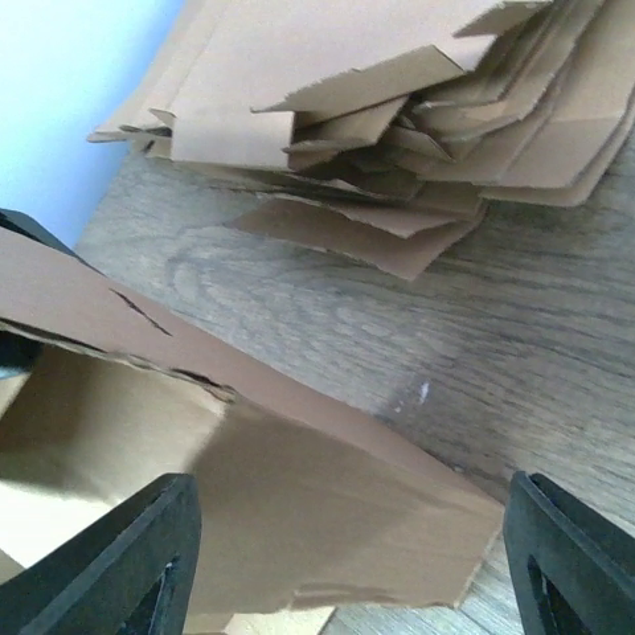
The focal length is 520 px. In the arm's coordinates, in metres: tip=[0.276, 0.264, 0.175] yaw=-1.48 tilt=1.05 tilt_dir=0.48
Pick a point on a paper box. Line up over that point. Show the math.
Paper box: at (327, 509)
Spot straight below the gripper: (565, 554)
Error right in the picture ≈ -0.032 m
Error up in the picture ≈ 0.005 m
Picture right, in the arm's axes = (cos(yaw), sin(yaw)) = (cos(-1.48), sin(-1.48)) = (0.091, -0.996)
Picture up, in the arm's axes = (-sin(yaw), cos(yaw)) = (0.996, 0.091)
Move = error right × picture right + error up × picture up = -0.032 × (0.091, -0.996) + 0.005 × (0.996, 0.091) = (0.002, 0.032) m
Target = tip + move = (0.276, 0.264) + (0.002, 0.032) = (0.278, 0.296) m
Distance to move = √(0.002² + 0.032²) = 0.032 m
Already lined up (within 0.02 m)? 0.032 ≥ 0.02, so no
